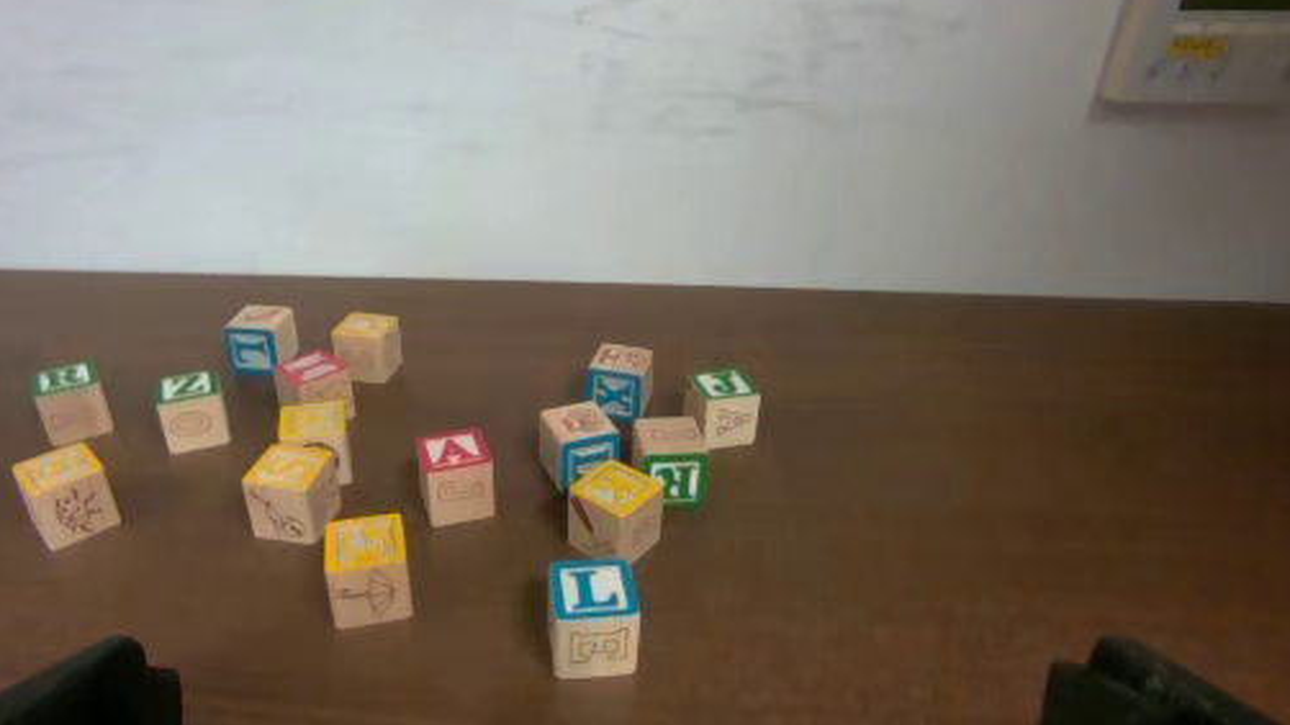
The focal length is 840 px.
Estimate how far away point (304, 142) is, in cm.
58.5
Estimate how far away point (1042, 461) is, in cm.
43.2
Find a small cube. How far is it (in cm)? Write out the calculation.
Location: (60, 476)
Edge pixels: (51, 453), (84, 537)
Apparent span = √((84 − 51)² + (537 − 453)²) = 90 px
Actual span ≈ 4.0 cm
Distance from the camera = focal length × actual span / apparent span = 840 × 4.0 / 90 = 37.3 cm
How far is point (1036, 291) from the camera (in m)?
0.627
